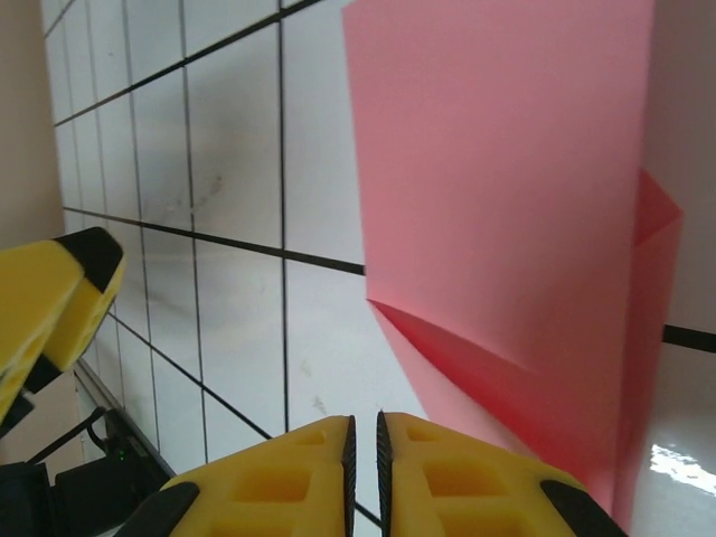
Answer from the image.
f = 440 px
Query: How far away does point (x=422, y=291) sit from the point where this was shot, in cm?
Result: 14.5 cm
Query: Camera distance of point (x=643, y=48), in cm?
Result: 9.2 cm
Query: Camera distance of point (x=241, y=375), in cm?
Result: 24.9 cm
